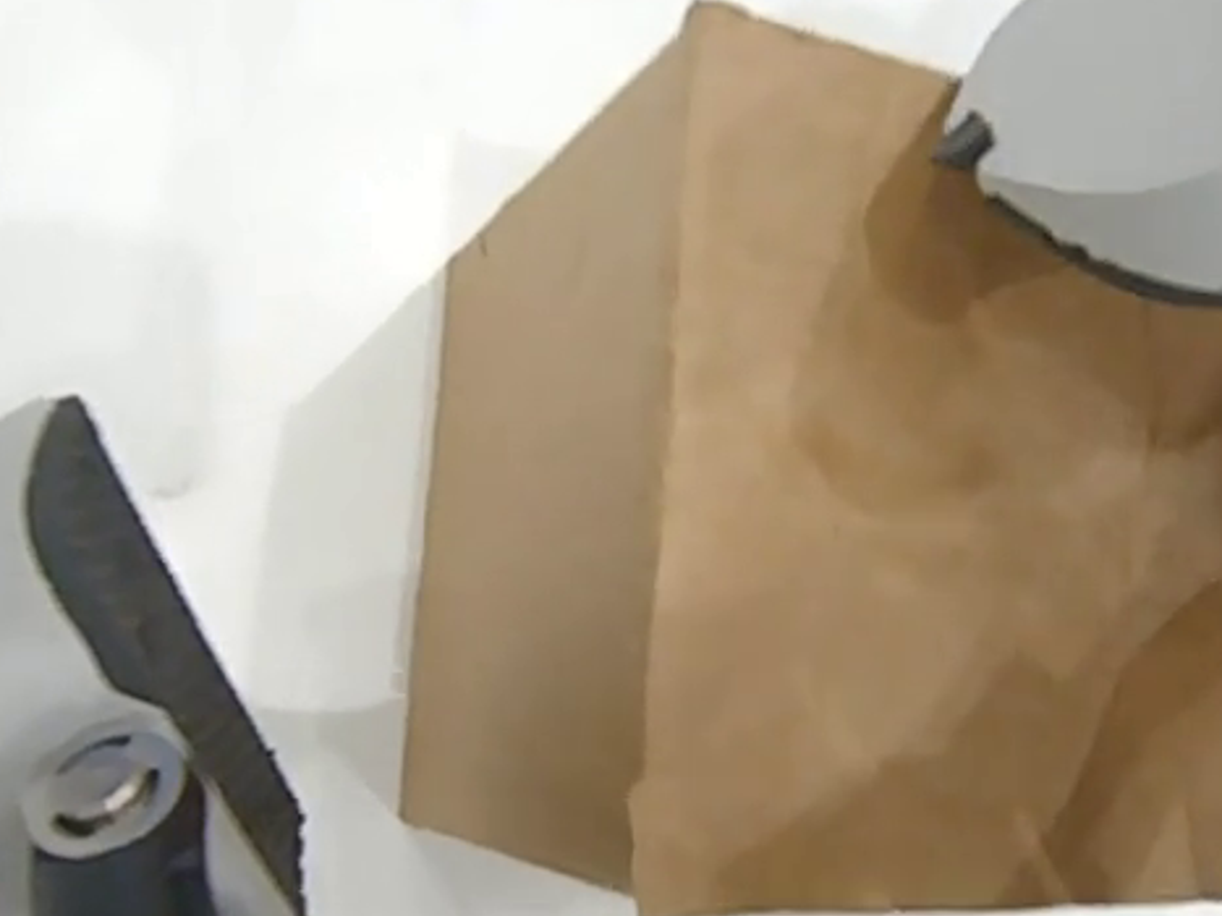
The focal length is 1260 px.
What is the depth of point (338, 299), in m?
0.171
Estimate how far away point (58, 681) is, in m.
0.076
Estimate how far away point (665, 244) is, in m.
0.107
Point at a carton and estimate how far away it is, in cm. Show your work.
Location: (948, 503)
Edges: (870, 913), (898, 58)
Span in pixels = √((898 - 870)² + (913 - 58)²) = 855 px
True span ≈ 7.6 cm
Depth = focal length · true span / span in pixels = 1260 · 7.6 / 855 = 11.2 cm
